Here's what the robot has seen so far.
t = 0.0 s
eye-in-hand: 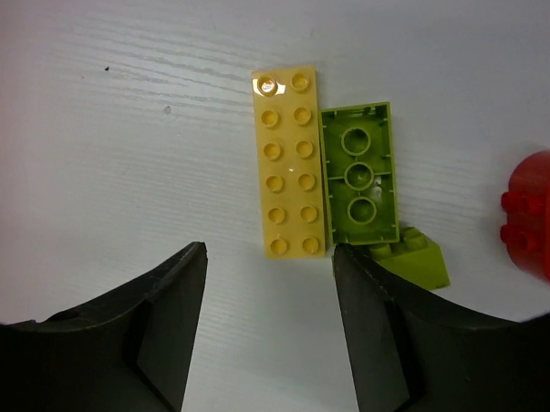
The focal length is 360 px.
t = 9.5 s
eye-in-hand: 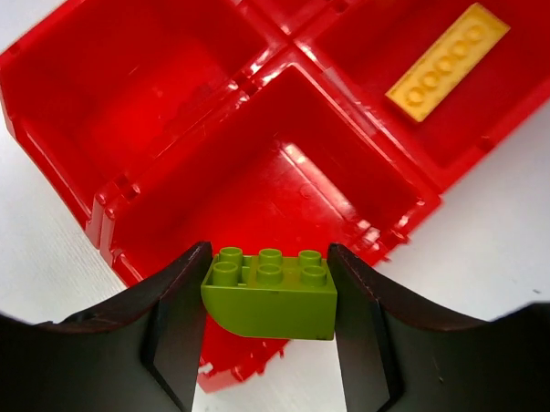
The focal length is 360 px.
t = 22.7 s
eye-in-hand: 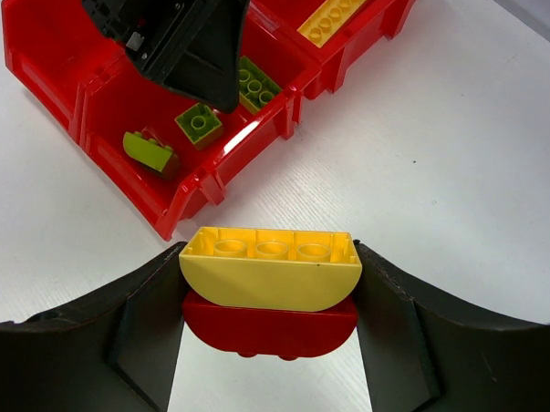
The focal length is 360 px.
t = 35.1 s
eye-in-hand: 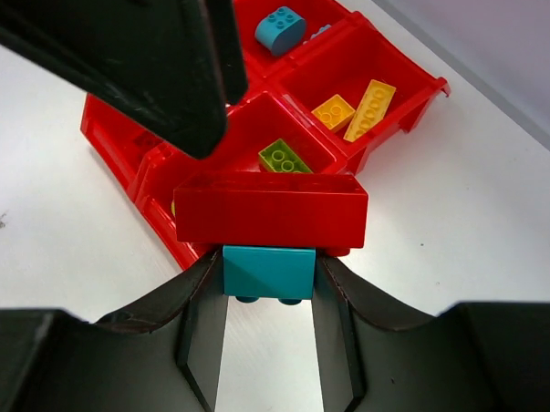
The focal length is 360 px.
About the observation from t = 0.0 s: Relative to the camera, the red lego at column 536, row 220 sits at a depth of 15.3 cm.
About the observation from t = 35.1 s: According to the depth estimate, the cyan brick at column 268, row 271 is 12.3 cm from the camera.
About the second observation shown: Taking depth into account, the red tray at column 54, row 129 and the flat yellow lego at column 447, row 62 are 29.4 cm apart.
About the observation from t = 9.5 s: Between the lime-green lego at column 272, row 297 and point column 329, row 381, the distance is 16.4 cm.
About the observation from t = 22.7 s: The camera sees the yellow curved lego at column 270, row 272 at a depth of 12.2 cm.
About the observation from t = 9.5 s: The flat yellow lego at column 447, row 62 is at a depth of 25.9 cm.
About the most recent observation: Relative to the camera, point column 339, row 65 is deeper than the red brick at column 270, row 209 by 29.9 cm.
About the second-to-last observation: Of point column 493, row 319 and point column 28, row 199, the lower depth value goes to point column 493, row 319.
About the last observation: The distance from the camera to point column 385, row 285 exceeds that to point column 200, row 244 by 23.5 cm.
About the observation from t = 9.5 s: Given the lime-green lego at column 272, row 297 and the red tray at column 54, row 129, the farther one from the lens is the red tray.
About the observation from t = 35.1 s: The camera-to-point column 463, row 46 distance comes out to 46.1 cm.
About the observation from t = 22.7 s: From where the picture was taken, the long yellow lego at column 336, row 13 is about 36.3 cm away.
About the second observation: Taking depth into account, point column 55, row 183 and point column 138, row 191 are 9.0 cm apart.
